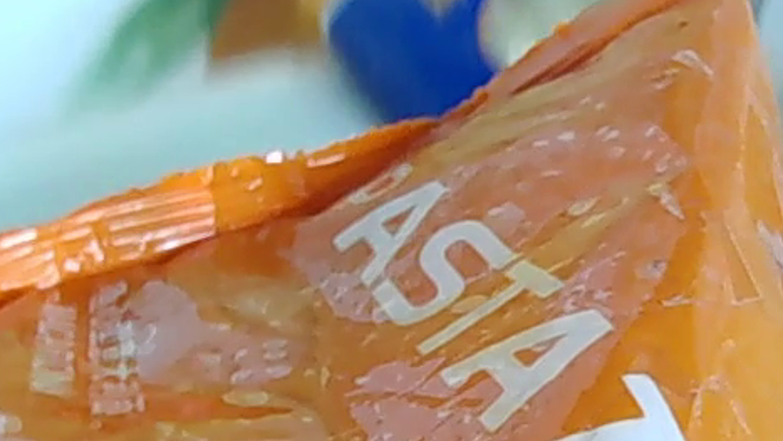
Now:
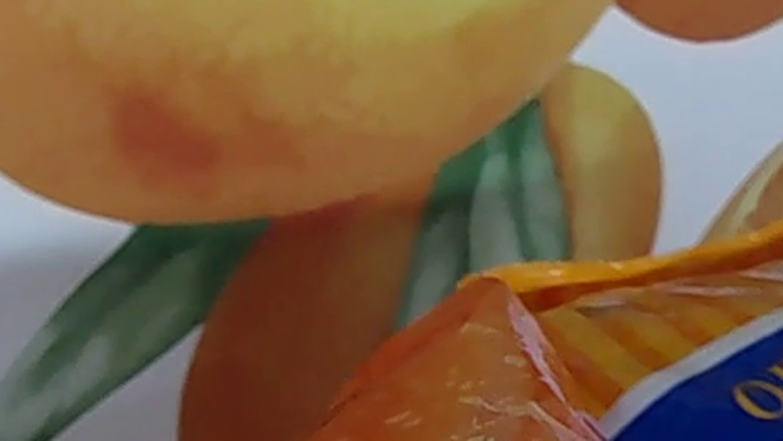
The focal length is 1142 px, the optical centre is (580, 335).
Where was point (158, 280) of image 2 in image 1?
[177, 12]
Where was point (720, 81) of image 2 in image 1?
out of view
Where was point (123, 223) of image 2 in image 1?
out of view
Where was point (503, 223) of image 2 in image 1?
out of view
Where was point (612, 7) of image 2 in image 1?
out of view
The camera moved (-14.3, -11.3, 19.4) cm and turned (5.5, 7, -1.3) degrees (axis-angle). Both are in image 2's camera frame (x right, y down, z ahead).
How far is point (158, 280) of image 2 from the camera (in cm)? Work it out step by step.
In image 1: (177, 12)
Lens distortion: too large to triangulate
Estimated depth ~ 37.0 cm
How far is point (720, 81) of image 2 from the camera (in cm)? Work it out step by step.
In image 1: out of view, so can't triangulate
Estimated depth ~ 53.7 cm
